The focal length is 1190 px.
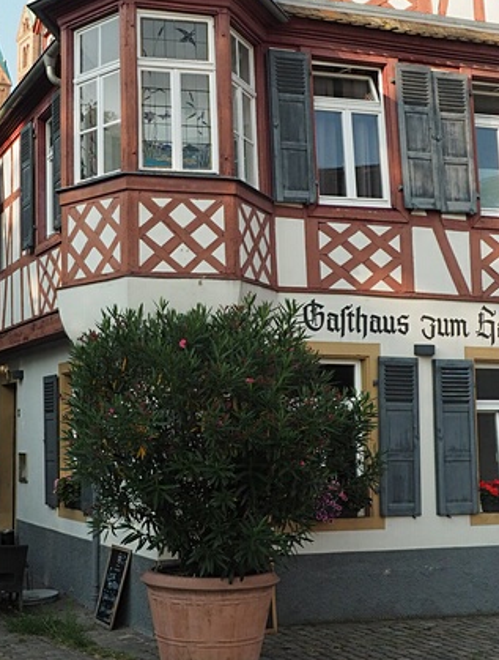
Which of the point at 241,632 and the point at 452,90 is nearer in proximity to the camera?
the point at 241,632

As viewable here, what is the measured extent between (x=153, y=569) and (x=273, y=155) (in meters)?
4.72

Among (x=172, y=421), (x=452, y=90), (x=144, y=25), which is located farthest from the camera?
(x=452, y=90)

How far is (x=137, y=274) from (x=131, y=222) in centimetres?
50

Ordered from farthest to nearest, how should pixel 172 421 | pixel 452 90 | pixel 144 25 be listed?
pixel 452 90, pixel 144 25, pixel 172 421

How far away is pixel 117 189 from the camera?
36.7 feet

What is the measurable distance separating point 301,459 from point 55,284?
5346 mm

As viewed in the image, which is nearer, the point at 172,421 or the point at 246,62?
the point at 172,421

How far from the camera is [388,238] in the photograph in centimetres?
1297

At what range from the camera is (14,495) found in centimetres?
1729

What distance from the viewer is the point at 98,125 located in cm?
1169

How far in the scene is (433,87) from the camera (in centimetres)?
1337

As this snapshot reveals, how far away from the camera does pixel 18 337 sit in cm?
1500

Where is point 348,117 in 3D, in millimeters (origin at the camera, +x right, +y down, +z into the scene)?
(1105, -2368, 13168)

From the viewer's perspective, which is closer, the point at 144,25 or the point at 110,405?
the point at 110,405

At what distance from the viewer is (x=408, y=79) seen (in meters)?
13.3

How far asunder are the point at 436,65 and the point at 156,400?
634cm

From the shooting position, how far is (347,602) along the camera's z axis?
39.9 ft

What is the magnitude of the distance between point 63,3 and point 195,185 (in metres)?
2.49

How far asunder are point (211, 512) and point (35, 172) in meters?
7.15

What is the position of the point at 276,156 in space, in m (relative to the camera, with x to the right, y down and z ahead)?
(0.28, -1.81, 12.37)

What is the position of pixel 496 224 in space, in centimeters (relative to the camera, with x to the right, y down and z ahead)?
(281, -120, 1356)

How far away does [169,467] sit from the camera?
8968 millimetres
